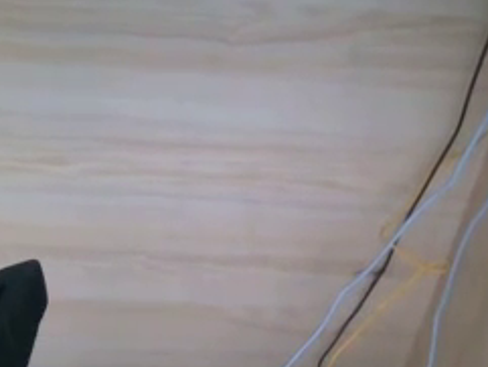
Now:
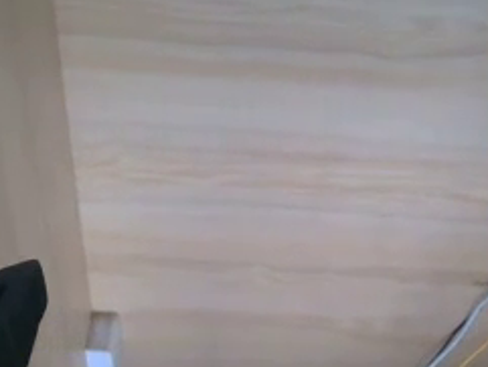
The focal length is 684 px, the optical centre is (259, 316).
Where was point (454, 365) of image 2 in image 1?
[352, 357]
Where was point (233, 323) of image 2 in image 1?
[121, 311]
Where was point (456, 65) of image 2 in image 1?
[296, 50]
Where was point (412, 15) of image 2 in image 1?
out of view
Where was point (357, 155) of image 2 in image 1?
[212, 141]
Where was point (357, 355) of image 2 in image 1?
[252, 346]
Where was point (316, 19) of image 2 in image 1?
[147, 3]
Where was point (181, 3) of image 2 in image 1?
out of view
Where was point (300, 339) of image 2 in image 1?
[191, 328]
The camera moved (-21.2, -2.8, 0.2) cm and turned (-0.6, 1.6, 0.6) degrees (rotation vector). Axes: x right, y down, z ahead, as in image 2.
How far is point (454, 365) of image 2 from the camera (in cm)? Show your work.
Same point in image 1: (352, 357)
Lens distortion: small
Corrected for the turn = (352, 357) rotated by (0.6, -1.6, -0.6) degrees = (333, 349)
Shift in x = 333 - 454 = -121 px
Pixels from centre = 333 - 259 = 74 px
Depth = (focal length × move right - pixels from centre × move ahead) / shift = (684 × (-21.2) - 74 × 0.2) / (-121) = (-14500.8 - 14.8) / (-121) = -14515.6 / (-121) = 120.0 cm
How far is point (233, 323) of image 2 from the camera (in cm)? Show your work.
Same point in image 1: (121, 311)
Lens distortion: small
Corrected for the turn = (121, 311) rotated by (0.6, -1.6, -0.6) degrees = (101, 305)
Shift in x = 101 - 233 = -132 px
Pixels from centre = 101 - 259 = -158 px
Depth = (focal length × move right - pixels from centre × move ahead) / shift = (684 × (-21.2) - (-158) × 0.2) / (-132) = (-14500.8 - (-31.6)) / (-132) = -14469.2 / (-132) = 109.6 cm
